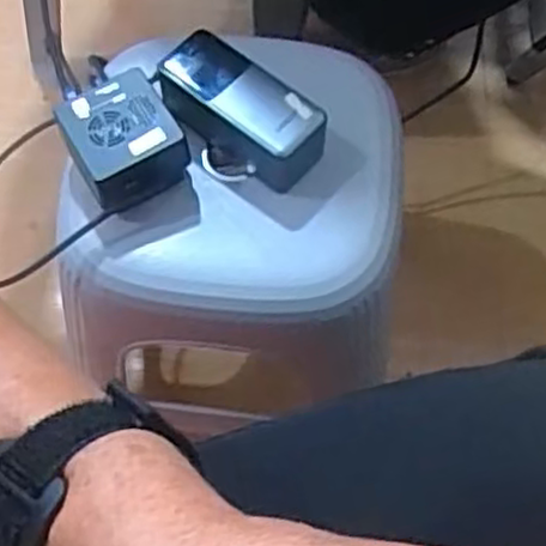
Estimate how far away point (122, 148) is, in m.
0.614
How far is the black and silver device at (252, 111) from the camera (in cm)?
67.1
